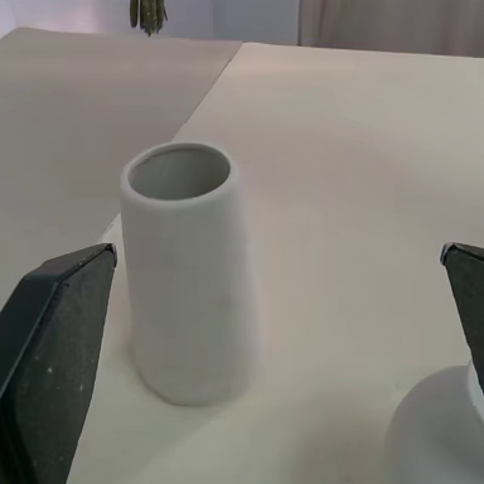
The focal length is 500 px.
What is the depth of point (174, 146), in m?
0.250
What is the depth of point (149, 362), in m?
0.287
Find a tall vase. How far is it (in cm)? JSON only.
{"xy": [187, 242], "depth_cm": 24.0}
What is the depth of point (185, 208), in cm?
23.1
